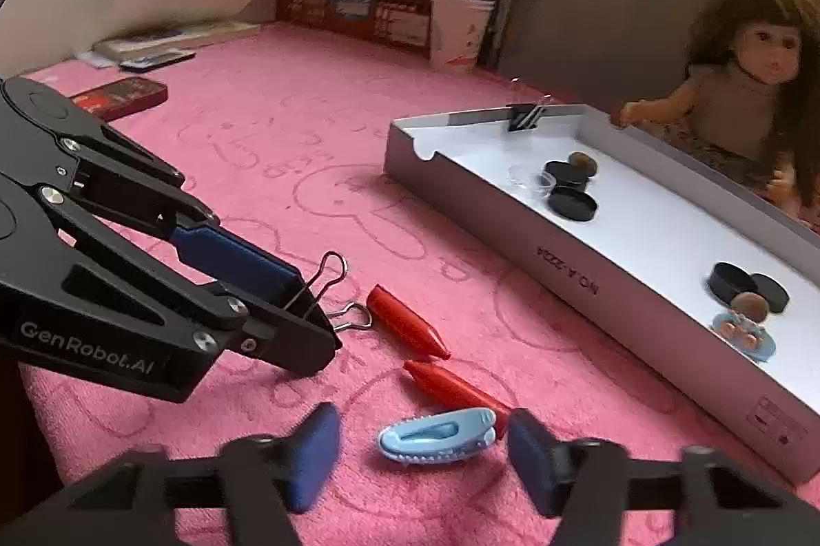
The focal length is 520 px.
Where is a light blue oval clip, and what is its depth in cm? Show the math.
Position in the image: (455, 436)
Endpoints: (381, 451), (493, 428)
Span in the image = √((493 − 381)² + (451 − 428)²) = 114 px
Actual span ≈ 3.7 cm
Distance = focal length × actual span / span in the image = 520 × 3.7 / 114 = 16.9 cm
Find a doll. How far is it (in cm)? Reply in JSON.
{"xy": [753, 109], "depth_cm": 39.0}
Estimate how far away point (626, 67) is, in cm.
52.0
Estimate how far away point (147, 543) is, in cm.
5.5
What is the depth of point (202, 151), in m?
0.328
